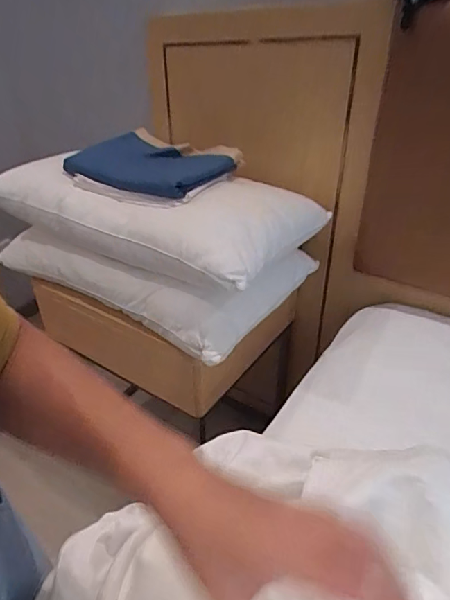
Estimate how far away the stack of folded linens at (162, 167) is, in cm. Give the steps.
Edge pixels: (63, 168), (240, 153)
True size: about 39.6 cm
Size in pixels = sqrt((240 - 63)^2 + (168 - 153)^2) = 178 px
Focal length: about 450 px
Distance from the camera = focal length * true size / size in pixels = 450 * 39.6 / 178 = 100.1 cm
